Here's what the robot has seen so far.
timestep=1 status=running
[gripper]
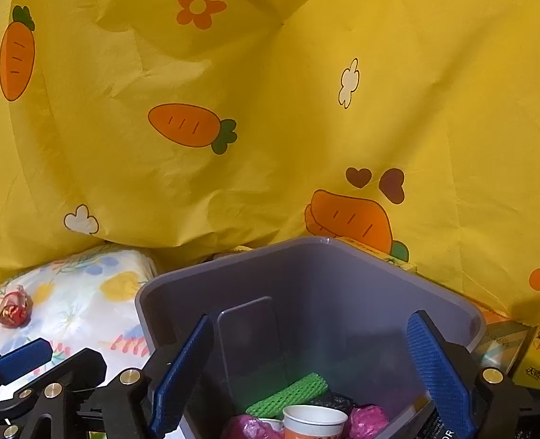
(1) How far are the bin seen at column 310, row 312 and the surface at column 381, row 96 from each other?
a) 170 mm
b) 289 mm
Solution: b
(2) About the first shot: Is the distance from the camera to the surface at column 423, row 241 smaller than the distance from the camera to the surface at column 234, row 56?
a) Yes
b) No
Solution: a
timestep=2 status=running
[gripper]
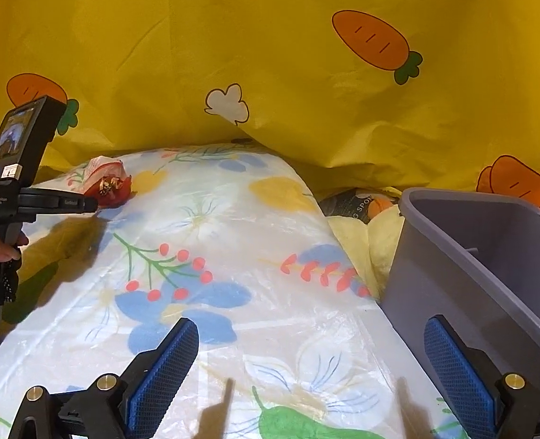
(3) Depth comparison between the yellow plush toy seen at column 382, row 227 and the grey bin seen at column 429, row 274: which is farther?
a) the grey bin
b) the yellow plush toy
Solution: b
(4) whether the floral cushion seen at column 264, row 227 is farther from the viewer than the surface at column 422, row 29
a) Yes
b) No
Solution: b
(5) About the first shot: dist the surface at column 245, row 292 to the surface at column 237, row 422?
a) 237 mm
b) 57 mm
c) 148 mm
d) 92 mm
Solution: c
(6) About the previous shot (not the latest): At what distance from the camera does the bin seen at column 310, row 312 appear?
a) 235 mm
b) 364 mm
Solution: b
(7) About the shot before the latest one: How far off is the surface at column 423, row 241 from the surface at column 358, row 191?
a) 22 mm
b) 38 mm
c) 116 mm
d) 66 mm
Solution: c
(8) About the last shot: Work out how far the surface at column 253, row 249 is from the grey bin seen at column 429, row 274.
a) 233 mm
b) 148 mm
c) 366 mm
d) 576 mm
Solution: b
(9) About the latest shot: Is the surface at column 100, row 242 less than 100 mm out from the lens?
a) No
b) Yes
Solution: a
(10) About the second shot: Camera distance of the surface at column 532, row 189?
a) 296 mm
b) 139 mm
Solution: a
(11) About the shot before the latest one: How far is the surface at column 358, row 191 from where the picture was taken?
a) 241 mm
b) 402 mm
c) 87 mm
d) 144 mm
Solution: b
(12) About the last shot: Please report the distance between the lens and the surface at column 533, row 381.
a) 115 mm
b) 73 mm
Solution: b
